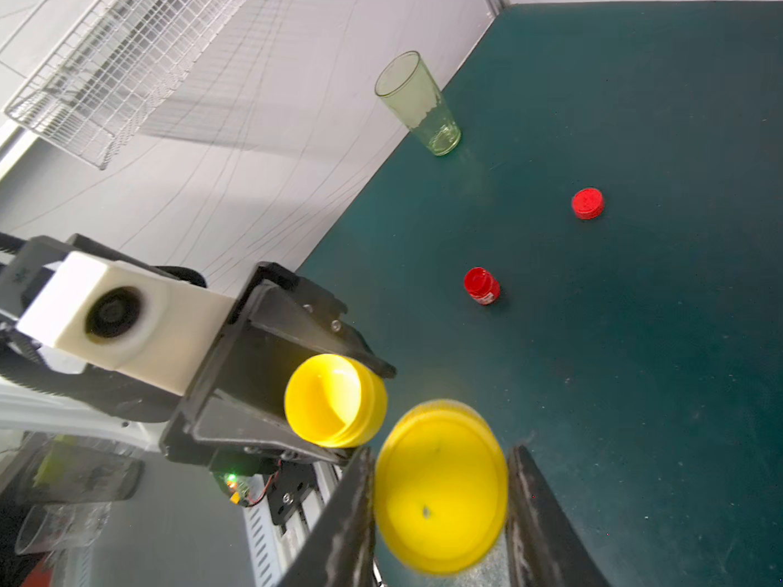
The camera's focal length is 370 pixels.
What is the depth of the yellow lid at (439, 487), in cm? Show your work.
Actual size ≈ 3.0 cm
Endpoints: (375, 487), (507, 487)
Size in the image = 507 − 375 = 132 px
Distance = focal length × actual size / size in the image = 370 × 3.0 / 132 = 8.4 cm
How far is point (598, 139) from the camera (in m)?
0.48
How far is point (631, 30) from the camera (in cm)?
53.9
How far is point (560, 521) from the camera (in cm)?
6.9
